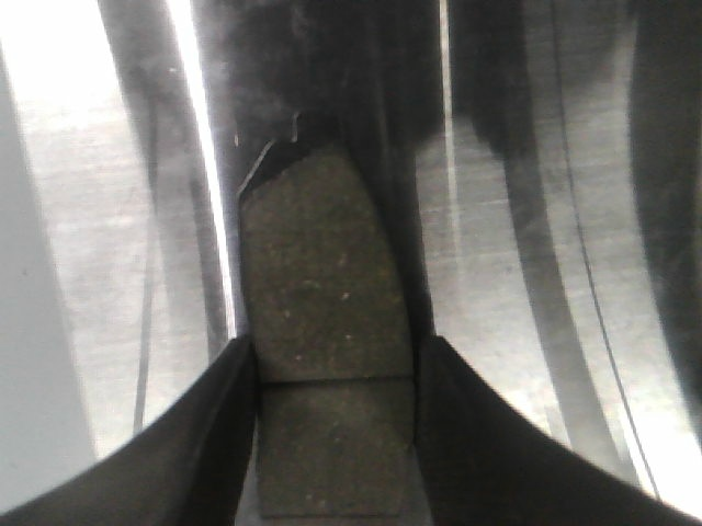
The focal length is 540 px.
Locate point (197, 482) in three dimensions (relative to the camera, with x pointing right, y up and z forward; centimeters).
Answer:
(-1.8, -3.1, 7.0)

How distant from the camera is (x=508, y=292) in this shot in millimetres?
129

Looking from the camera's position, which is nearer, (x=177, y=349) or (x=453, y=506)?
(x=453, y=506)

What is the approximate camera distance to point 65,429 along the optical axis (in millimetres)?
140

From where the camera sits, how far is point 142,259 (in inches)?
4.97

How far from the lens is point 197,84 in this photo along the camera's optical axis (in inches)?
4.63

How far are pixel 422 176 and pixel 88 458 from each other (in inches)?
4.36

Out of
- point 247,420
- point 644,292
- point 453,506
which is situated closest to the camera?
point 453,506

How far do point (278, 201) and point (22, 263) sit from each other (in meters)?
0.066

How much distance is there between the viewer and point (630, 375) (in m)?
0.132

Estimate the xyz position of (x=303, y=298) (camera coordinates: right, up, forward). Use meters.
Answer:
(-0.007, -0.012, 0.111)

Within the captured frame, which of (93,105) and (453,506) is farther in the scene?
(93,105)

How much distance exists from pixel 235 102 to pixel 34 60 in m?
0.045

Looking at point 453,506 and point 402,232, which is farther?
point 402,232

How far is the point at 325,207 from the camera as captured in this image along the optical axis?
111mm

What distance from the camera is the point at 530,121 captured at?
122mm

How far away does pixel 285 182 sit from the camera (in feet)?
0.363

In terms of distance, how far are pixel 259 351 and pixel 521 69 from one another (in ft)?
0.273

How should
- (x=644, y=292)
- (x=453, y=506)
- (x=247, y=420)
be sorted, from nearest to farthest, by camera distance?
1. (x=453, y=506)
2. (x=247, y=420)
3. (x=644, y=292)

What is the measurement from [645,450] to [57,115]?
0.161 m

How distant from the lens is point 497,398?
8.7cm

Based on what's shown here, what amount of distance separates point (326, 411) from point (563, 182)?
74mm

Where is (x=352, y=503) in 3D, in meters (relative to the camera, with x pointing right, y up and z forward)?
(0.003, -0.056, 0.116)
